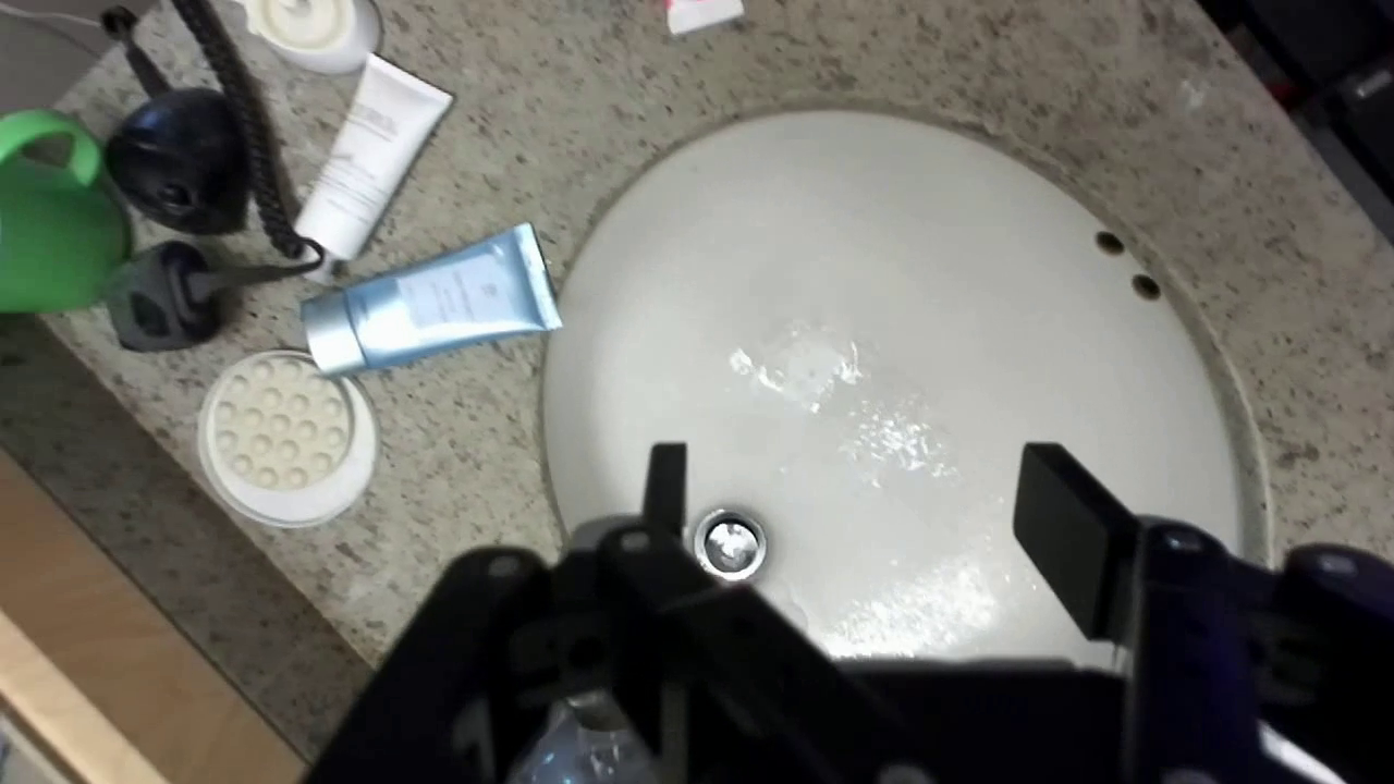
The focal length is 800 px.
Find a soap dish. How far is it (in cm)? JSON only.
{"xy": [288, 428], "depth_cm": 40.8}
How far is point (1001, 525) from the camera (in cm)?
42.8
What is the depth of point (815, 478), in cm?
43.0
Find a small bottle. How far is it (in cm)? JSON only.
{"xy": [472, 297], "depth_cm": 39.7}
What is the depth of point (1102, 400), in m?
0.421
